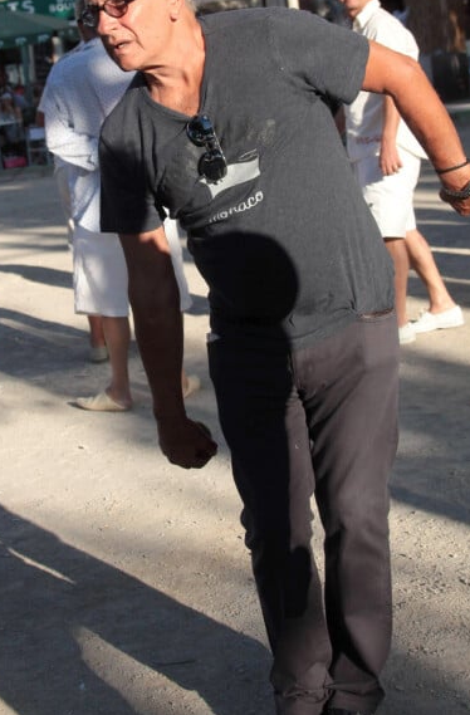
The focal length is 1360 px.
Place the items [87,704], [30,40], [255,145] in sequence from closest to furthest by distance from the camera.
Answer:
[255,145]
[87,704]
[30,40]

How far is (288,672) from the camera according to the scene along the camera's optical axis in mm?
3447

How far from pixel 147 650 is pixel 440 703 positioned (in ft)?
3.20

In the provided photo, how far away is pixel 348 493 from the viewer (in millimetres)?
3313

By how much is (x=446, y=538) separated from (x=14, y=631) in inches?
58.5

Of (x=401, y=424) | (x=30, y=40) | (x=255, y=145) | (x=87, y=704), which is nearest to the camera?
(x=255, y=145)

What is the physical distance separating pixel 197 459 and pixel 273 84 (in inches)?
39.8

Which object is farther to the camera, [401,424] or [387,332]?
[401,424]

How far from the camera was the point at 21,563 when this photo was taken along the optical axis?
5.02 meters

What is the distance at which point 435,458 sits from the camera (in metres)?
5.56

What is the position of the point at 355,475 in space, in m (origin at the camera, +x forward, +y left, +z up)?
(3.30, -0.29, -0.29)

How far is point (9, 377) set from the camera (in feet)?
26.2

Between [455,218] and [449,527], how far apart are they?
712 cm

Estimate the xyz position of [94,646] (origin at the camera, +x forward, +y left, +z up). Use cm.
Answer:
(422, 43, -89)

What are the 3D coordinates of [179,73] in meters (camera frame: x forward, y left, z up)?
(3.11, 0.13, 0.65)

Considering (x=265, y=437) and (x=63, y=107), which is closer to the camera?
(x=265, y=437)

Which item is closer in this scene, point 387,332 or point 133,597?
point 387,332

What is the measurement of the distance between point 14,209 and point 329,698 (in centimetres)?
1457

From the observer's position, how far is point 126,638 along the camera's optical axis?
4.24 metres

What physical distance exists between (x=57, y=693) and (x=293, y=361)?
1383 millimetres

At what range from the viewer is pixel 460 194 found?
3.39m

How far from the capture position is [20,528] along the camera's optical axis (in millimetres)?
5388

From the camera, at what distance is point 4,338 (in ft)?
29.8
